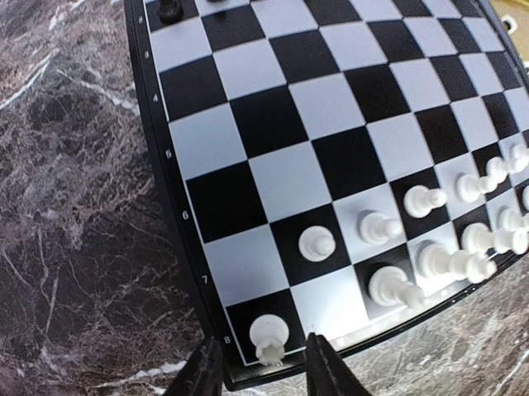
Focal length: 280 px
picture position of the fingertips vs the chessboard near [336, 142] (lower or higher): Lower.
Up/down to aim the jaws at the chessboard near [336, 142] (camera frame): Up.
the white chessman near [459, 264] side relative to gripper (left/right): Right.
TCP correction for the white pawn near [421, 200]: Right 8 cm; up 4 cm.
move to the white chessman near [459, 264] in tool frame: Right 8 cm; up 2 cm; forward 1 cm.
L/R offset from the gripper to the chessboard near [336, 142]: Right 4 cm.
